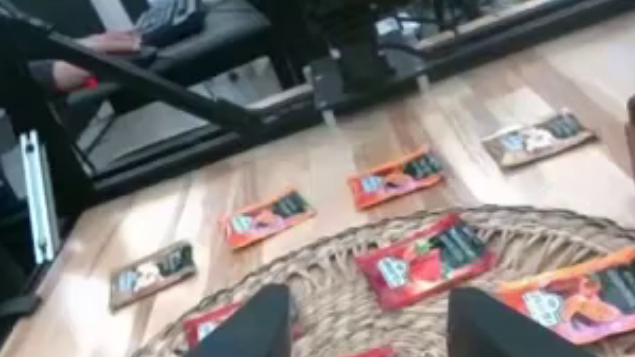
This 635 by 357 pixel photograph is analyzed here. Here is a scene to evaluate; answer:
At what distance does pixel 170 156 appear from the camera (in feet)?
2.631

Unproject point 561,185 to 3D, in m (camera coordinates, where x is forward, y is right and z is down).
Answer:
(0.476, 0.167, 0.005)

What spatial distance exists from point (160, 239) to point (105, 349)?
0.518ft

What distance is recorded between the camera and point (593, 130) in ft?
1.729

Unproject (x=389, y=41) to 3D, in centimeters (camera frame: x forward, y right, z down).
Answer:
(80.1, 8.3, -15.8)

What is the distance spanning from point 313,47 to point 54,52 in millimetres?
286

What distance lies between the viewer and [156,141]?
2.814ft

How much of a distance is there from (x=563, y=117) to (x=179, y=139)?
1.475 feet

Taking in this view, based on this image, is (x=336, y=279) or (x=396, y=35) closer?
(x=336, y=279)

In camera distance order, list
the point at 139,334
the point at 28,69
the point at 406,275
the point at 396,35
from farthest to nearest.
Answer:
the point at 396,35 > the point at 28,69 > the point at 139,334 > the point at 406,275

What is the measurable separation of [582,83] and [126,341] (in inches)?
17.24

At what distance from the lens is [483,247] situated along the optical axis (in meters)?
0.430

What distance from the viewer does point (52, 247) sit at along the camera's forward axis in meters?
0.697

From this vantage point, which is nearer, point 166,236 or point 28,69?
point 166,236

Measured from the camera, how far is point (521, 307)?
1.176 ft

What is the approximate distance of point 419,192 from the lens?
0.539m

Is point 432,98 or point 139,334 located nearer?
point 139,334

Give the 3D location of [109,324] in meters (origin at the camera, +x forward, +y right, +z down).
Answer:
(0.525, -0.160, 0.112)

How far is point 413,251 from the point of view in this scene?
1.469 ft

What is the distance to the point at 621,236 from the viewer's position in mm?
395

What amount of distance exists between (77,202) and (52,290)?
0.608ft

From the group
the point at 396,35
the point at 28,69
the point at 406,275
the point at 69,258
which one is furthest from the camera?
the point at 396,35

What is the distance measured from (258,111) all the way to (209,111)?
0.068m
